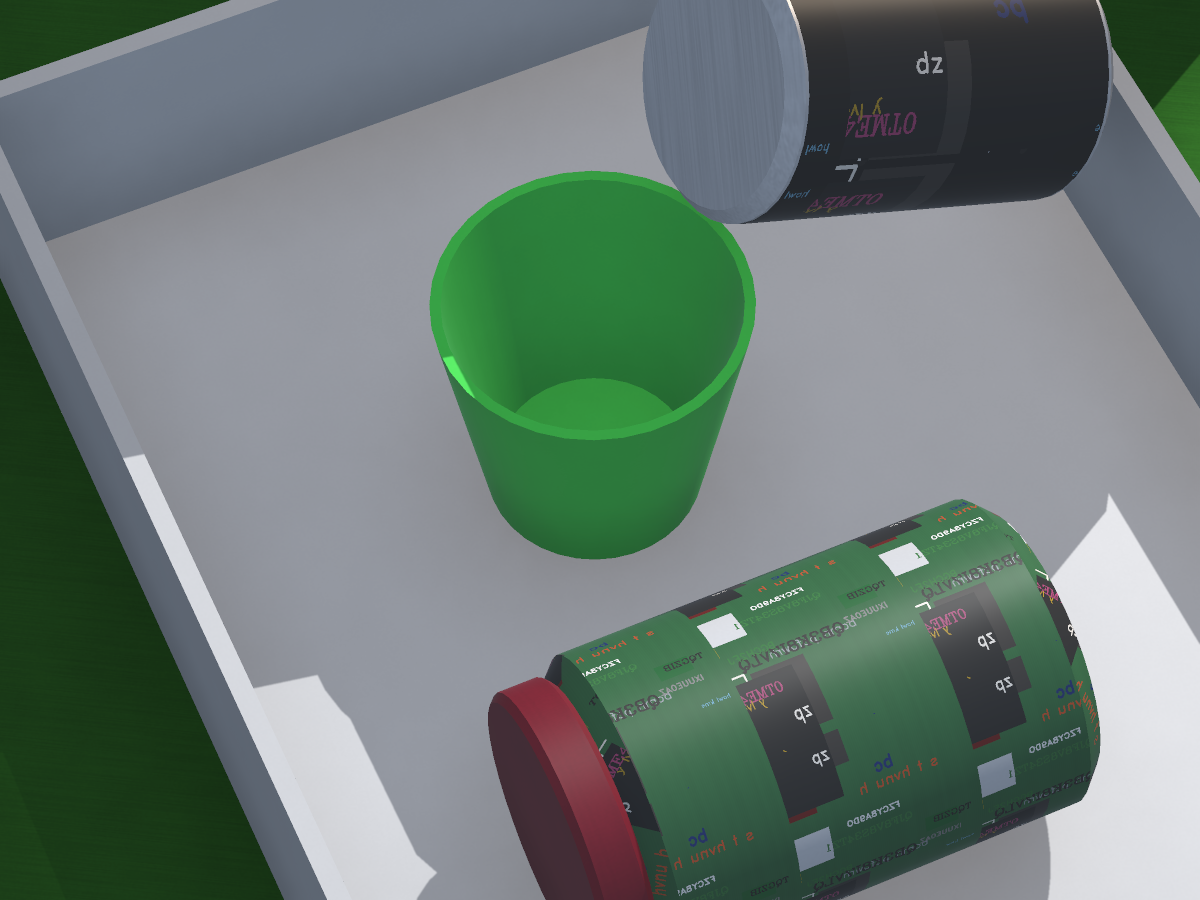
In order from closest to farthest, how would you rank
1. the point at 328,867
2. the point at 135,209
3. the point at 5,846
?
the point at 328,867 < the point at 5,846 < the point at 135,209

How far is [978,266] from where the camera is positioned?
4.211 feet

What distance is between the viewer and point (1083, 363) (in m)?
1.265

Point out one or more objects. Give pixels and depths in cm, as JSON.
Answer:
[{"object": "jar", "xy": [806, 724], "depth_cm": 110.8}]

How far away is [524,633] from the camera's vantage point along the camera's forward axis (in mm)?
1218

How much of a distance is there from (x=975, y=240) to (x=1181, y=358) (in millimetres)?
73

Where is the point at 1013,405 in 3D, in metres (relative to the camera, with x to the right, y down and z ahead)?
(0.117, -0.013, 1.258)

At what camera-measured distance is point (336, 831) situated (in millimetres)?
1185

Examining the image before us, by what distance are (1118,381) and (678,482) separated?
0.468 ft

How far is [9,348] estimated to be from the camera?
127.4cm

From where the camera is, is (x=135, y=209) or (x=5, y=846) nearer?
(x=5, y=846)

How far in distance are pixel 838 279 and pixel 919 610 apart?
0.602ft

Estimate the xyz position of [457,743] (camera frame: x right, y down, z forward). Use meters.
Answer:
(-0.039, 0.079, 1.200)

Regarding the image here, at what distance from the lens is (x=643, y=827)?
110.1 centimetres

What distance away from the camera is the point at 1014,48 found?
1181mm

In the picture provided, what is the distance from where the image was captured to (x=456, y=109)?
1.315 m

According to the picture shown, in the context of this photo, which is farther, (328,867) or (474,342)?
(474,342)

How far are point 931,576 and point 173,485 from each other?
0.236 m
